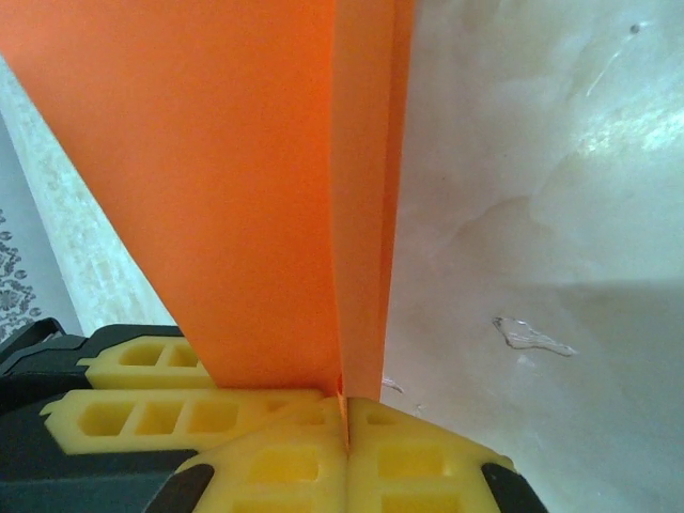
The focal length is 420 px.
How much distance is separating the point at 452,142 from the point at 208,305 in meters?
0.064

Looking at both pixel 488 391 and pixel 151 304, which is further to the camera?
pixel 151 304

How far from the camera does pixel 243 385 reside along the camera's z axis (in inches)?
4.15

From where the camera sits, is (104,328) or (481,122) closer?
(481,122)

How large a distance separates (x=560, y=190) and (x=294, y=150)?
0.163 feet

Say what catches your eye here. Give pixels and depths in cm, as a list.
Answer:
- paper plane (235, 182): 7.8 cm

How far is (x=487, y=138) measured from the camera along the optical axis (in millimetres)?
85

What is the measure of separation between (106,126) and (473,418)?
10.6 cm

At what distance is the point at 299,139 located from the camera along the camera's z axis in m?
0.076

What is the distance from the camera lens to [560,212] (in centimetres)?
7.9

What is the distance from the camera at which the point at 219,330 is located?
0.316 feet

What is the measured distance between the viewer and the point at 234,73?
0.225 feet

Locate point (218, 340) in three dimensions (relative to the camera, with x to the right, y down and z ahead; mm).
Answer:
(-29, 18, 98)

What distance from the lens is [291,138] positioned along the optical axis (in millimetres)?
75

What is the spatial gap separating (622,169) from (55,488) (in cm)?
11.5

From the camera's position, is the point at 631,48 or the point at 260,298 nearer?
the point at 631,48

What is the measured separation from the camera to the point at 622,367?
0.079 metres

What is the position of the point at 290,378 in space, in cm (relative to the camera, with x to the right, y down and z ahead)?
(-1.3, 2.9, 10.5)
